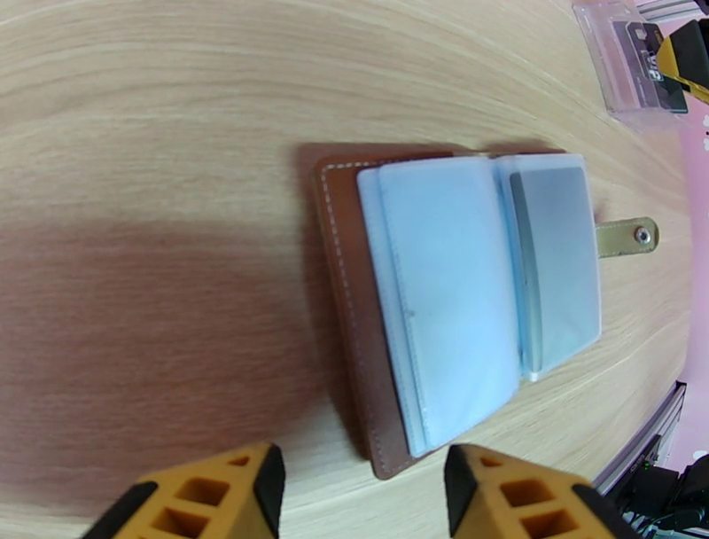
Up or down, going by the wrist camera, to point the end effector at the card holder located at [341, 292]? Answer: up
Give the along-axis distance from the fingertip plane to the card holder located at [341, 292]. A rough figure will do. Don't use digits. Answer: three centimetres
